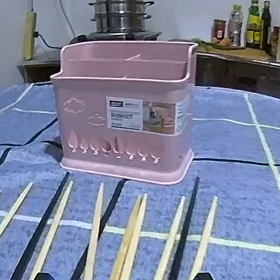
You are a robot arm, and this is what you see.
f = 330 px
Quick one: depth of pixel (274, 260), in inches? 9.0 inches
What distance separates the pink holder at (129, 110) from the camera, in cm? 32.5 centimeters
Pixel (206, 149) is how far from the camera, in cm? 42.4 centimeters
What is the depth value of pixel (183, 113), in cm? 32.8 centimeters
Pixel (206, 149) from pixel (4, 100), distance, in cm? 47.0 centimeters
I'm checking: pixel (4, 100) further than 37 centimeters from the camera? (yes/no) yes
